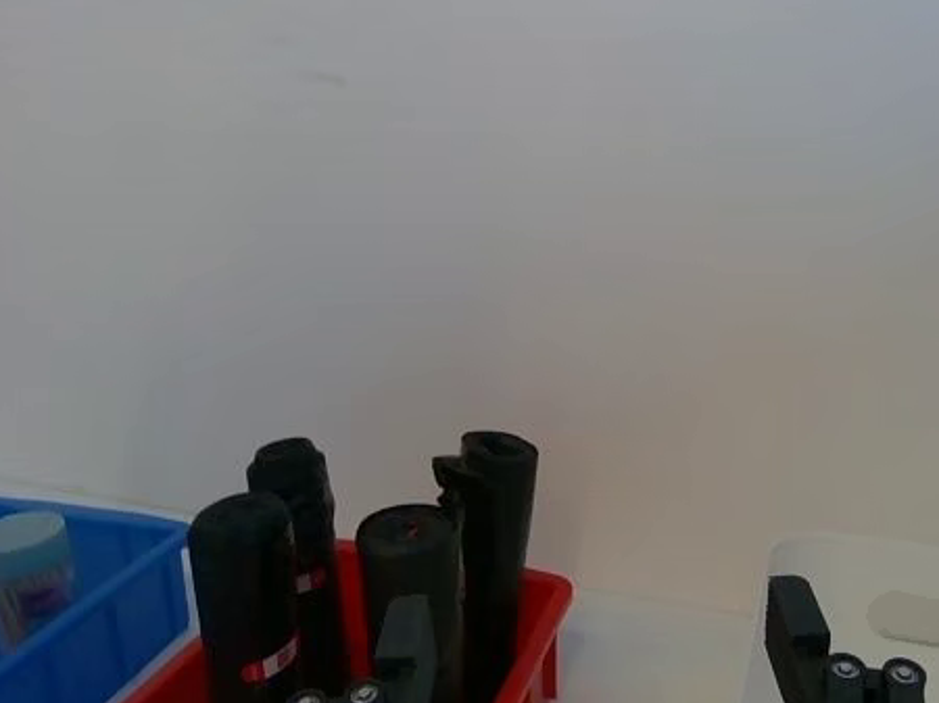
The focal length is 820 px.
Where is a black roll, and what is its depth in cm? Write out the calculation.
Location: (238, 537)
Edges: (205, 661), (294, 653)
Apparent size = √((294 - 205)² + (661 - 653)²) = 89 px
Actual size ≈ 3.9 cm
Depth = focal length × actual size / apparent size = 820 × 3.9 / 89 = 35.9 cm
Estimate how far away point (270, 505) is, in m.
0.373
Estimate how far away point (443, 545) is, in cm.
35.1
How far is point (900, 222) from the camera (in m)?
0.460
